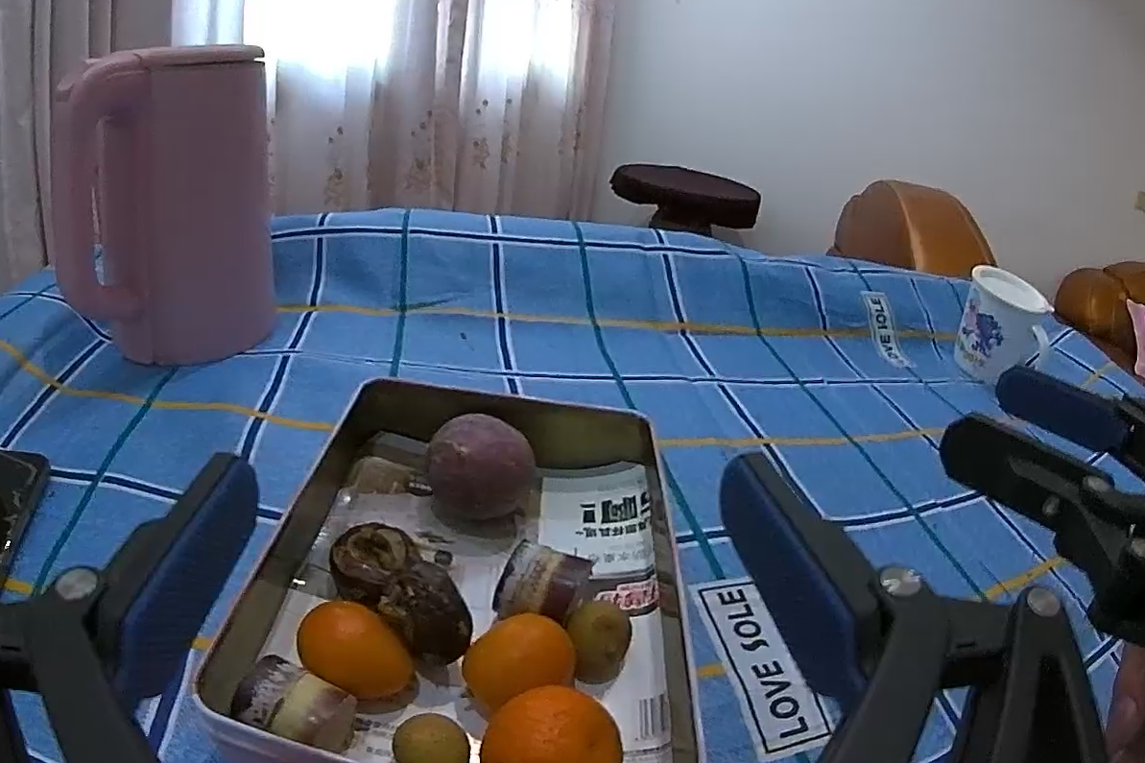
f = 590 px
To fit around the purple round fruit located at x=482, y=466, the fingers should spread 5.0 centimeters.
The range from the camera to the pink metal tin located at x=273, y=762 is 12.0 centimeters.
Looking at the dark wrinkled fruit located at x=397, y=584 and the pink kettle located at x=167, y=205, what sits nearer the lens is the dark wrinkled fruit.
